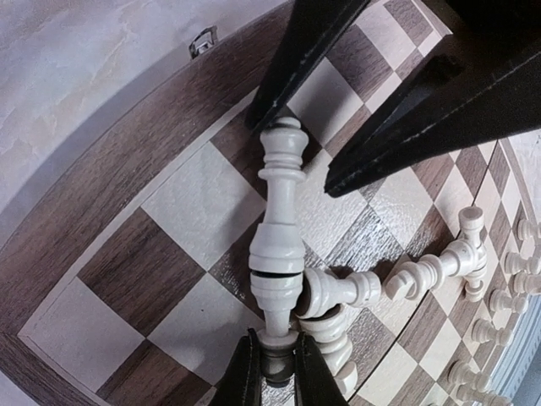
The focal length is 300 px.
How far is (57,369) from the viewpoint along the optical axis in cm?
7.2

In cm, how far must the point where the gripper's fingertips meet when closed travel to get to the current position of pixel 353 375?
3.4

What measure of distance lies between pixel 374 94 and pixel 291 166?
65 mm

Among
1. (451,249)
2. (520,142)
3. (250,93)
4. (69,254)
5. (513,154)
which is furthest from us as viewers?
(520,142)

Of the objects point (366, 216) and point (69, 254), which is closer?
point (69, 254)

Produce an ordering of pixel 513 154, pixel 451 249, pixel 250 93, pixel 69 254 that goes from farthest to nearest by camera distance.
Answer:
pixel 513 154 > pixel 451 249 > pixel 250 93 > pixel 69 254

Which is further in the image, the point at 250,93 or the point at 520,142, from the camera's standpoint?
the point at 520,142

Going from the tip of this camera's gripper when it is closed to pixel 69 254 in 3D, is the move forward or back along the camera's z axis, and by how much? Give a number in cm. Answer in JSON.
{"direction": "back", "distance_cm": 1.7}

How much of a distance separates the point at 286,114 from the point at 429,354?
142mm

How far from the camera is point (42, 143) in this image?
0.093 metres

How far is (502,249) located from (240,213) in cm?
18.6

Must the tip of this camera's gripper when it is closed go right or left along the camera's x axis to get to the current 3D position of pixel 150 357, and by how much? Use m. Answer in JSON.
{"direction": "left", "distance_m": 0.041}

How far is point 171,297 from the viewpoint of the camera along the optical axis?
0.088 m

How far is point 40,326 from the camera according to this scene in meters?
0.071

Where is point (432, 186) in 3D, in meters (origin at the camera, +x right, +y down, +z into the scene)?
(0.079, -0.008, 0.133)

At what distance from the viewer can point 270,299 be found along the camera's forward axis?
0.081 meters

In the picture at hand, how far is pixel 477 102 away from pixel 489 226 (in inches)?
5.91

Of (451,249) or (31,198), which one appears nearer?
(31,198)

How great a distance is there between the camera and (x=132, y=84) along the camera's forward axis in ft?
0.353

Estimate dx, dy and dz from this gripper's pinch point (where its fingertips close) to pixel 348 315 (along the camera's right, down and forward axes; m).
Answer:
(0.030, -0.006, 0.017)

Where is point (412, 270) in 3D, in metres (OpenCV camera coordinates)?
(0.057, 0.027, 0.110)

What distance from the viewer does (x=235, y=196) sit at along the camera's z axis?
0.097 metres

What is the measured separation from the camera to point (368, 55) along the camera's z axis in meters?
0.122

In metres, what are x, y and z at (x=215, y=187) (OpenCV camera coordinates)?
(-0.018, -0.005, 0.095)

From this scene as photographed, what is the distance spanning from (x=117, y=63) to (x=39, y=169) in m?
0.054

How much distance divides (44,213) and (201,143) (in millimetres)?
56

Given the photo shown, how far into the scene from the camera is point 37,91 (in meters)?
0.092
